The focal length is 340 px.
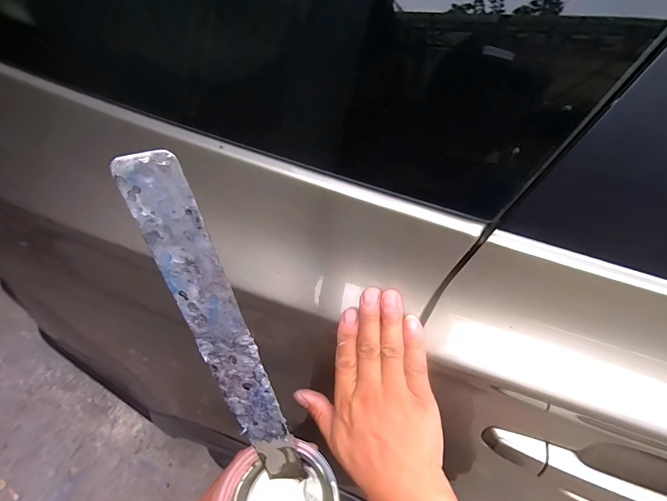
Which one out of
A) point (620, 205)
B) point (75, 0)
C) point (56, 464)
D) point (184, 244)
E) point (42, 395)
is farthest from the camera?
point (42, 395)

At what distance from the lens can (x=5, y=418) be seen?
128.7cm

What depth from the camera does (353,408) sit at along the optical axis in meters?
0.28

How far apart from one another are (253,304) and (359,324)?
11.3cm

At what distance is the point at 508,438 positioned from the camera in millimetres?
305

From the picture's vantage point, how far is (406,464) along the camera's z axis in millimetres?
251

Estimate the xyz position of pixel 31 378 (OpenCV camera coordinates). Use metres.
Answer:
(-1.220, 0.518, 1.370)

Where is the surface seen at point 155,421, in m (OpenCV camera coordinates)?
(-0.391, 0.378, 0.747)

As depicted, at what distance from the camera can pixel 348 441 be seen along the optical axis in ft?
0.90

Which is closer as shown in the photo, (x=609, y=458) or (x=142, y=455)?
(x=609, y=458)

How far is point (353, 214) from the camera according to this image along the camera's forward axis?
305mm

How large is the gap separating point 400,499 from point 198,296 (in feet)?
0.67

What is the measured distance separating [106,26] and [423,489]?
75.1 centimetres

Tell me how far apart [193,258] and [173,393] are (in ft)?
2.00

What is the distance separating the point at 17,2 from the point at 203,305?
473 mm

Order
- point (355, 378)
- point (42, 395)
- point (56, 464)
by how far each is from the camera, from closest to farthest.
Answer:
point (355, 378), point (56, 464), point (42, 395)

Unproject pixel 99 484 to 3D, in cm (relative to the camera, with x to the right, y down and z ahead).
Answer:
(-82.5, 82.7, 119.4)

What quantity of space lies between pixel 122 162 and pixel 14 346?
179.8 cm

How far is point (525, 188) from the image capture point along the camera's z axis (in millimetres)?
239

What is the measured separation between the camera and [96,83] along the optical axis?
1.970 ft

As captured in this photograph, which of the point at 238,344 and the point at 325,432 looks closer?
the point at 238,344

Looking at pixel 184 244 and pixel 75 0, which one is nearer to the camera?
pixel 184 244

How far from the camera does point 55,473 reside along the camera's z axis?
3.952 feet
